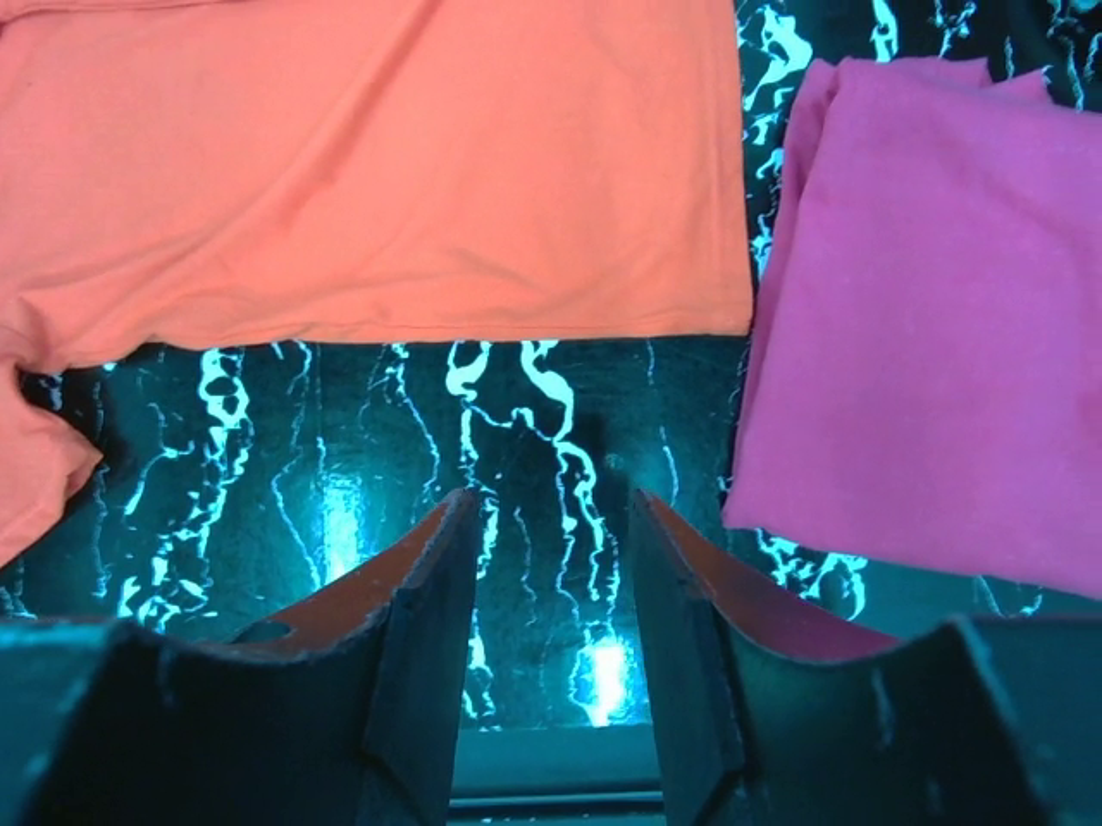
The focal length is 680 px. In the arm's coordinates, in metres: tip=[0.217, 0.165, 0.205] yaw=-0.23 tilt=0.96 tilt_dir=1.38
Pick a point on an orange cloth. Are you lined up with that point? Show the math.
Orange cloth: pixel (250, 171)
Spot straight below the gripper: (576, 493)
Gap right in the picture ≈ -0.169 m
Gap up in the picture ≈ 0.169 m
Picture right, in the arm's axes = (cos(yaw), sin(yaw)) = (cos(-0.23), sin(-0.23)) = (0.974, -0.228)
Picture up, in the arm's axes = (-sin(yaw), cos(yaw)) = (0.228, 0.974)
Move = gap right × picture right + gap up × picture up = -0.169 × (0.974, -0.228) + 0.169 × (0.228, 0.974) = (-0.126, 0.203) m
Target = tip + move = (0.217, 0.165) + (-0.126, 0.203) = (0.091, 0.368) m
Length of the move = √((-0.126)² + 0.203²) = 0.239 m
Lined up (within 0.02 m)? 0.239 ≥ 0.02, so no
